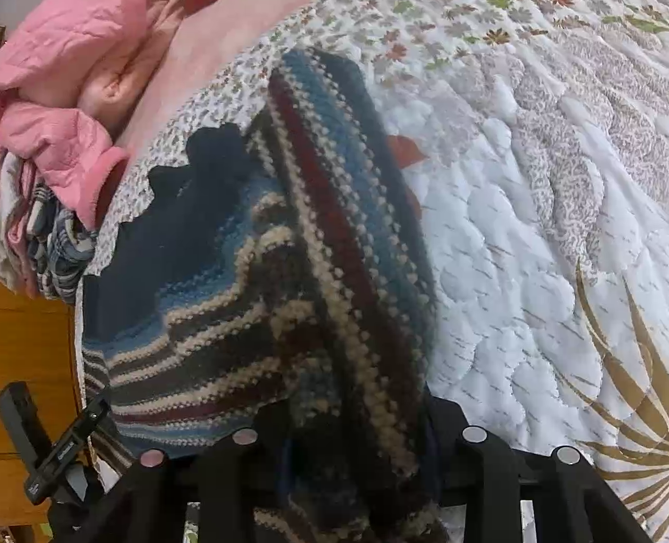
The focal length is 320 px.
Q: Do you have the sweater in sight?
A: Yes.
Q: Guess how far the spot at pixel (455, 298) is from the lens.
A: Approx. 107 mm.
